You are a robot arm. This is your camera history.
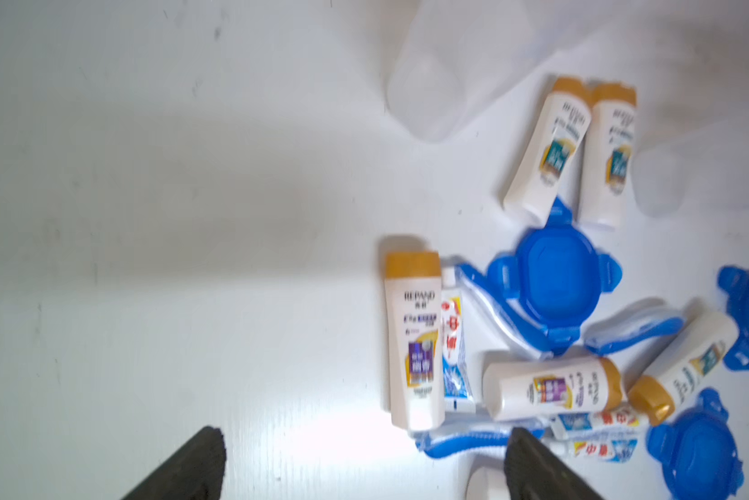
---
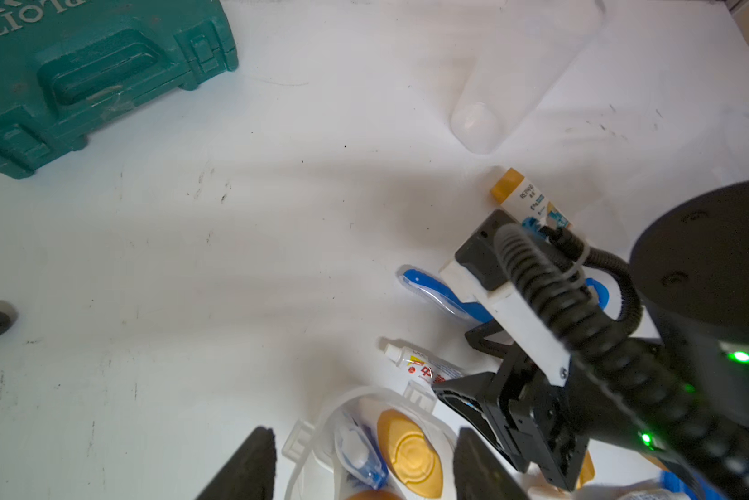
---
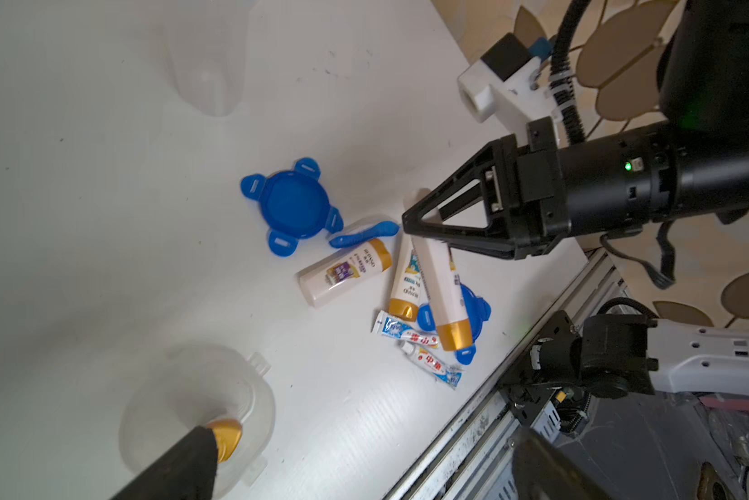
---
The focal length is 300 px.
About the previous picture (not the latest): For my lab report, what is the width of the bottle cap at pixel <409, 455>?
About 0.9 inches
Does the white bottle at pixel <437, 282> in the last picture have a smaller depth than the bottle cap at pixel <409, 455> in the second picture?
Nope
